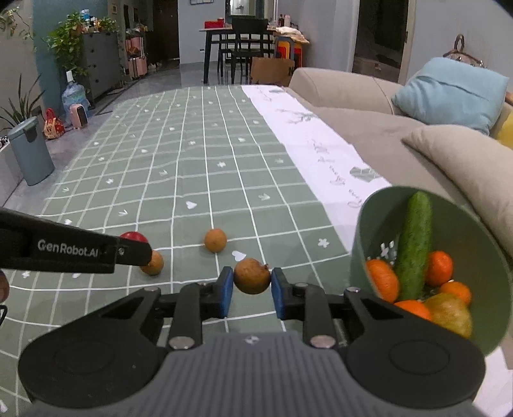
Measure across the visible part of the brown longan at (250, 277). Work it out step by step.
Actual size ≈ 1.9 cm
Opposite edges: (243, 292), (259, 261)
Apparent size = sqrt((259 - 243)^2 + (292 - 261)^2) = 35 px
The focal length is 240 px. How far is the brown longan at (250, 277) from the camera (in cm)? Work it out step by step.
Distance from the camera = focal length * actual size / apparent size = 240 * 1.9 / 35 = 13.0 cm
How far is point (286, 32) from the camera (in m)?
2.020
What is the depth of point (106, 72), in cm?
229.6
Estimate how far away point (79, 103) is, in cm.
167.9
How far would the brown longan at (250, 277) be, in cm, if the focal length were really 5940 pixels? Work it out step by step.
Distance from the camera = focal length * actual size / apparent size = 5940 * 1.9 / 35 = 322.5 cm
